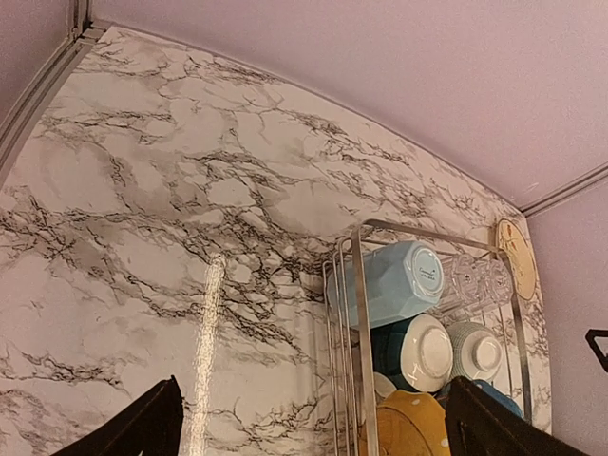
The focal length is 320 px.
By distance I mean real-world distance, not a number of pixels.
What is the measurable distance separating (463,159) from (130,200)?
0.68 metres

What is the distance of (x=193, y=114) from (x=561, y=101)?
681 mm

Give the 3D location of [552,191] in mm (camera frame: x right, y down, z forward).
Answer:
(708, -125, 748)

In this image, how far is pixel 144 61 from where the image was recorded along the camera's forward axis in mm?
376

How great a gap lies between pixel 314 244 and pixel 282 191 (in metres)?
0.08

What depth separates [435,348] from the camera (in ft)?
1.04

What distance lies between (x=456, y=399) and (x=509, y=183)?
2.770ft

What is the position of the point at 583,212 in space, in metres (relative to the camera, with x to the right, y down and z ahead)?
(0.774, -0.062, 0.677)

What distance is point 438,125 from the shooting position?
59.4 centimetres

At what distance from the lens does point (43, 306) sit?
22.4cm

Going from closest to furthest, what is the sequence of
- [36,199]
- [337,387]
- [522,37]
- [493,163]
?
[36,199] → [337,387] → [522,37] → [493,163]

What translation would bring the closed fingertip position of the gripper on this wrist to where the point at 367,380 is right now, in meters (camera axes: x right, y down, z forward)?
(0.047, 0.071, 0.157)

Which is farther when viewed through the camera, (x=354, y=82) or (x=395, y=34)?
(x=354, y=82)

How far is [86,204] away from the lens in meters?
0.28

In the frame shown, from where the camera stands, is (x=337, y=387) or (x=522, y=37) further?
(x=522, y=37)

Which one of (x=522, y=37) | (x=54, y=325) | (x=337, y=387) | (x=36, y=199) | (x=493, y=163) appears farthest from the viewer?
(x=493, y=163)

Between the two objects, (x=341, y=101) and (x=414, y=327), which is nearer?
(x=414, y=327)

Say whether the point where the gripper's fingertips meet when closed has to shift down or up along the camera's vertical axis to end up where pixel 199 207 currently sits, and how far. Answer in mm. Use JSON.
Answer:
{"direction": "up", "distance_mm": 83}

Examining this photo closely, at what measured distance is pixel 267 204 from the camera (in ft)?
1.28

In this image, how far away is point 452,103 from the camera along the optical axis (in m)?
0.54

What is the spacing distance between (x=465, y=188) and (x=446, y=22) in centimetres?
38.3

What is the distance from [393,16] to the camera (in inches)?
15.55

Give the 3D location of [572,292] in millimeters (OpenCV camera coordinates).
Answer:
(709, 156, 658)

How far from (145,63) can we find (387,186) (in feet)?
1.40

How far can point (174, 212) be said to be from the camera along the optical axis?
12.91 inches

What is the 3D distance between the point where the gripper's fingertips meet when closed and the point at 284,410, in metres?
0.25

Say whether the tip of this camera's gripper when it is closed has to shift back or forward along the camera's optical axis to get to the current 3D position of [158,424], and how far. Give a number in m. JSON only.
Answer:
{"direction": "back", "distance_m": 0.017}
